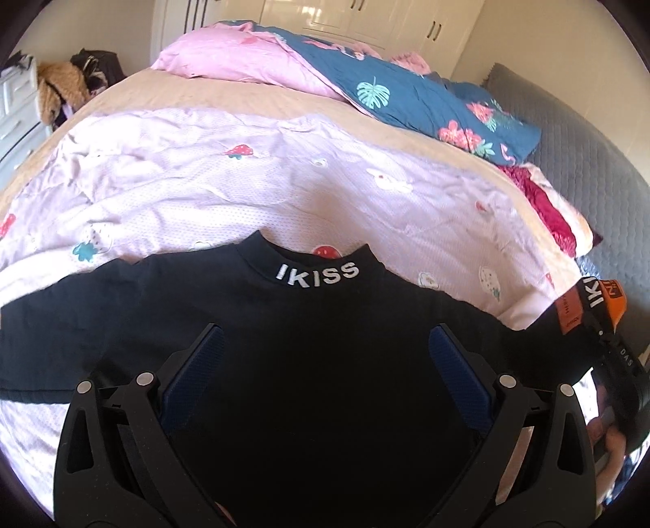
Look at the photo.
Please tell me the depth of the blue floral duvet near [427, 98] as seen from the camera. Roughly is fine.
approximately 0.68 m
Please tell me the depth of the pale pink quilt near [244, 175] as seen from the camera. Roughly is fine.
approximately 0.35 m
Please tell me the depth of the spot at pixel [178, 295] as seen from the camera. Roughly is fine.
approximately 0.22 m
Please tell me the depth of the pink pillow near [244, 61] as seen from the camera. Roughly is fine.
approximately 0.67 m
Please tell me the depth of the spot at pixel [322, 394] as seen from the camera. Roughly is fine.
approximately 0.20 m
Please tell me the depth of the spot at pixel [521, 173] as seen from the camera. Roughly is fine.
approximately 0.85 m
